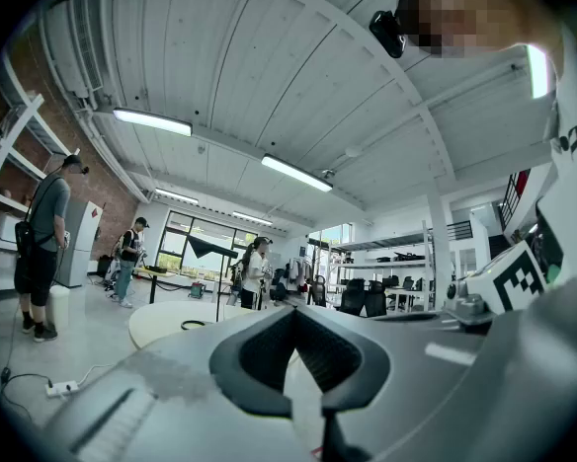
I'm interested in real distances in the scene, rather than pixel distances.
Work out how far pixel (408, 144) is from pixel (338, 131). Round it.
around 0.9m
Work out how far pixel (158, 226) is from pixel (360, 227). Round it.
around 7.4m
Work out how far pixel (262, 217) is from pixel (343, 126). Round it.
around 3.3m
